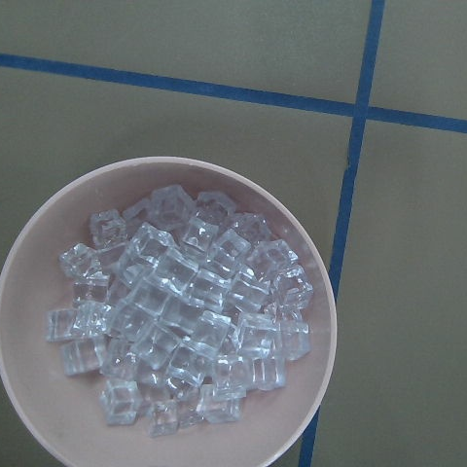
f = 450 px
The distance from the camera to the pink bowl is 0.291 meters.
For the ice @ <84, 355>, the width is 0.030 meters.
The ice @ <84, 355> appears at a camera distance of 0.308 meters.
